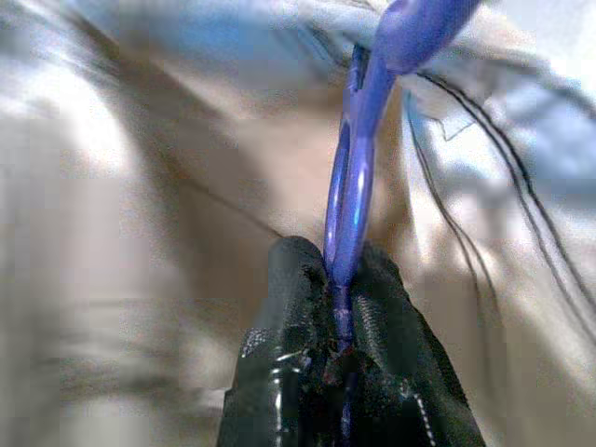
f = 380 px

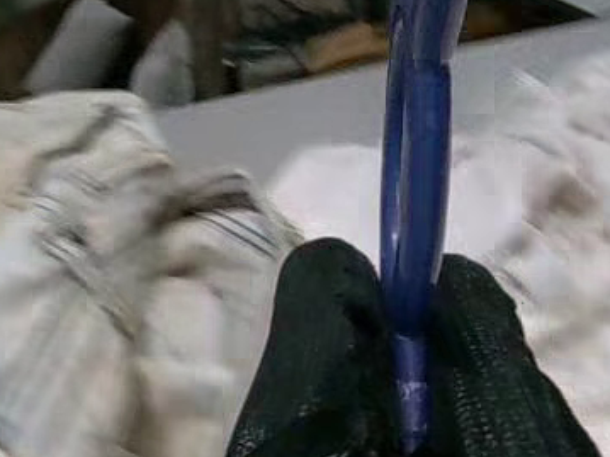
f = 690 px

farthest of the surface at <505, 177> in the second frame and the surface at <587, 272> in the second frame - the surface at <505, 177> in the second frame
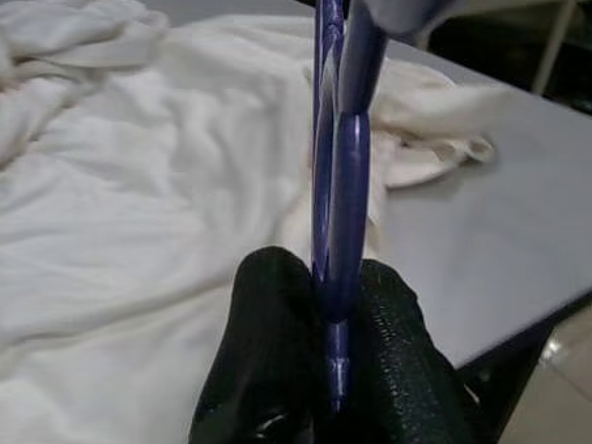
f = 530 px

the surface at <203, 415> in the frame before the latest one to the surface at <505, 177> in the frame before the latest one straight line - 189 millimeters
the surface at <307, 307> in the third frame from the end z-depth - 67 millimeters
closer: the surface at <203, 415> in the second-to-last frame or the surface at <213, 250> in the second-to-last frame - the surface at <203, 415> in the second-to-last frame
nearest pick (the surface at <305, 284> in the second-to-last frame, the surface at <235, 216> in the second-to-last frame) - the surface at <305, 284> in the second-to-last frame
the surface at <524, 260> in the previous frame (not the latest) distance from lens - 298 millimeters
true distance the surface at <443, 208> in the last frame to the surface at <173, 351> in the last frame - 179 millimeters
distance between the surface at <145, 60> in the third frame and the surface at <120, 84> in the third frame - 26 millimeters
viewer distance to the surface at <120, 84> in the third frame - 355 millimeters
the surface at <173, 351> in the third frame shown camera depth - 201 millimeters
